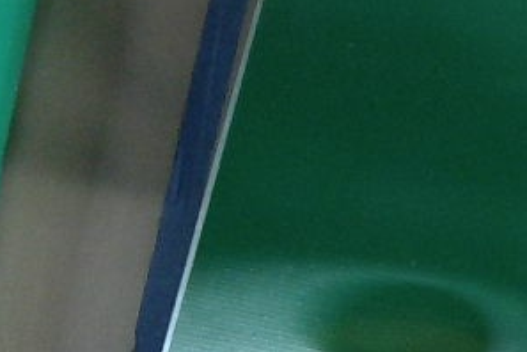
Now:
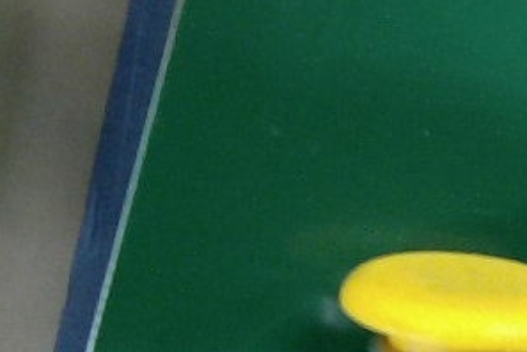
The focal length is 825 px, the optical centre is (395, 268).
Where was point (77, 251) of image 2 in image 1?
[165, 202]
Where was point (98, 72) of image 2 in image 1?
[185, 47]
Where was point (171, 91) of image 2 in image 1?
[258, 42]
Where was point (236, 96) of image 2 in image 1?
[310, 47]
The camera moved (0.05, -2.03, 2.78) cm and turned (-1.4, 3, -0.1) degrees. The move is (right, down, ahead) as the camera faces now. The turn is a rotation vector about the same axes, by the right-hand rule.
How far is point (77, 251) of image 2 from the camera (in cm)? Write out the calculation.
In image 1: (165, 202)
Lens distortion: small
Without the rotation = (165, 202) rotated by (1.4, -3, 0.1) degrees = (117, 180)
Disparity in y = 180 - 251 = -71 px
Pixels from centre = 180 - 268 = -88 px
Depth = (focal length · move down - pixels from centre · move ahead) / disparity = (825 · (-2.03) - (-88) · 2.78) / (-71) = (-1674.75 - (-244.64)) / (-71) = -1430.11 / (-71) = 20.1 cm
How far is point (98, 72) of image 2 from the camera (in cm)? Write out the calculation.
In image 1: (185, 47)
Lens distortion: small
Without the rotation = (185, 47) rotated by (1.4, -3, 0.1) degrees = (137, 21)
Disparity in y = 21 - 72 = -51 px
Pixels from centre = 21 - 268 = -247 px
Depth = (focal length · move down - pixels from centre · move ahead) / disparity = (825 · (-2.03) - (-247) · 2.78) / (-51) = (-1674.75 - (-686.66)) / (-51) = -988.09 / (-51) = 19.4 cm
